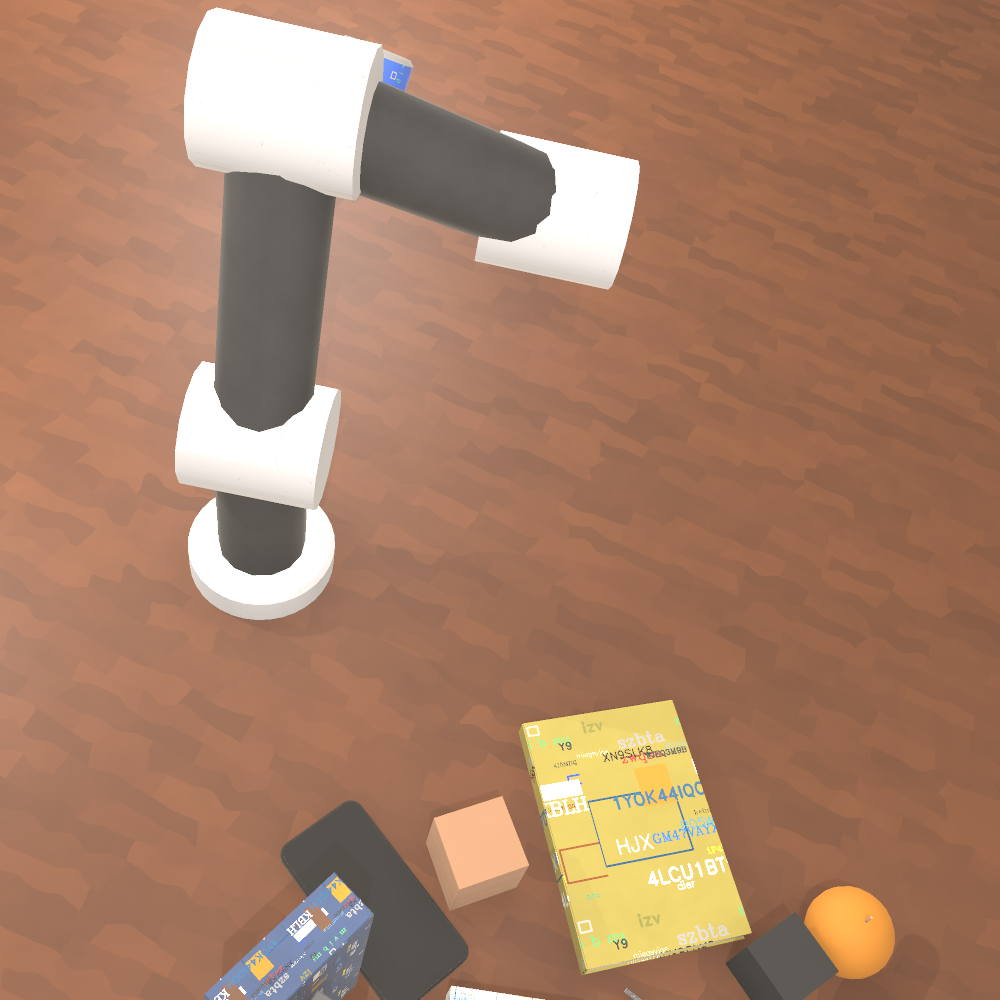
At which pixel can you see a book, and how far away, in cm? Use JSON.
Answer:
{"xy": [630, 836], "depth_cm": 93.5}

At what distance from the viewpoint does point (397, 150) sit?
0.750m

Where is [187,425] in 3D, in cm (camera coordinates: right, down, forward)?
(-23.2, -5.5, 84.7)

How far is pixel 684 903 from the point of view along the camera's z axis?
91.0 centimetres

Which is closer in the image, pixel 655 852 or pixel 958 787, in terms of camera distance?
pixel 655 852

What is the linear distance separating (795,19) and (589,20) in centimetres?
33.6

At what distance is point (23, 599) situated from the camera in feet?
3.239

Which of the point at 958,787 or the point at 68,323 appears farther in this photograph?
the point at 68,323

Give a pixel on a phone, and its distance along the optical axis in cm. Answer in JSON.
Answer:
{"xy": [391, 891], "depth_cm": 88.8}

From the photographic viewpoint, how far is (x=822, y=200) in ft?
4.892

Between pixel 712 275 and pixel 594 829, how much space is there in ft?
2.356

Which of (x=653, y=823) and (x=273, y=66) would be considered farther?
(x=653, y=823)

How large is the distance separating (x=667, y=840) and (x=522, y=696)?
0.175m

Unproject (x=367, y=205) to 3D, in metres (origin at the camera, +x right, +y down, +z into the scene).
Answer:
(-0.156, -0.347, 1.344)

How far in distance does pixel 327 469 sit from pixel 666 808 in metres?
0.399

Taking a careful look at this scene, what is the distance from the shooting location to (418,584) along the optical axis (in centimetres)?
106.0

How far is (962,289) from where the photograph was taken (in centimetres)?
143.3

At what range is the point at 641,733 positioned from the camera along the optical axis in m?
0.989

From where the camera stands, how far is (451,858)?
0.861m
